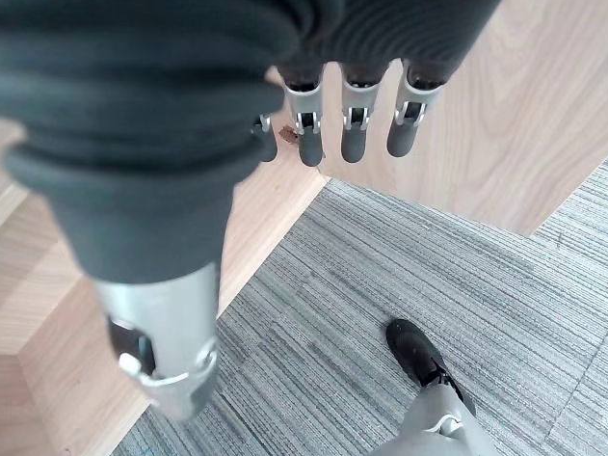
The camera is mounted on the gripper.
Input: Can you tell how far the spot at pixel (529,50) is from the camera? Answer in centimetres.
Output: 23.4 centimetres, roughly.
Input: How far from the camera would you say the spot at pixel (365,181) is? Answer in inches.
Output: About 22.3 inches from the camera.
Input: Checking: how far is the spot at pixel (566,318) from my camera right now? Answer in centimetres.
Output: Depth: 50.6 centimetres.
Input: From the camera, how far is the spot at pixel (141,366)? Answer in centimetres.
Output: Roughly 7.9 centimetres.
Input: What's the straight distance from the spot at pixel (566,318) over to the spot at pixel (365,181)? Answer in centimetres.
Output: Approximately 39.3 centimetres.
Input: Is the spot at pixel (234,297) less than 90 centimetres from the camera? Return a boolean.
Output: true
